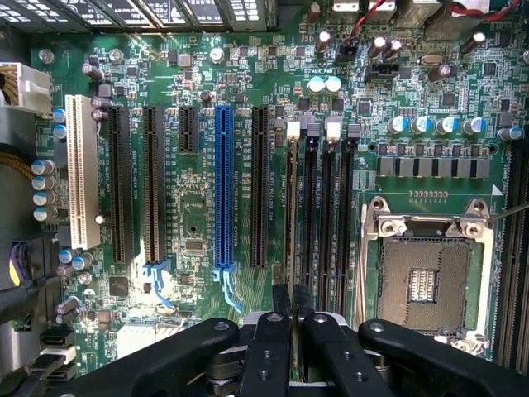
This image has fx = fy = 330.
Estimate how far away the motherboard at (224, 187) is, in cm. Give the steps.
Actual span ≈ 26.8 cm
Edges: (39, 194), (510, 177)
Span in the image = √((510 − 39)² + (194 − 177)²) = 471 px
Distance from the camera = focal length × actual span / span in the image = 330 × 26.8 / 471 = 18.8 cm
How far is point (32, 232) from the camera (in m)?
0.19
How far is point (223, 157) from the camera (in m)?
0.18
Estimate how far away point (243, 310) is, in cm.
19.6
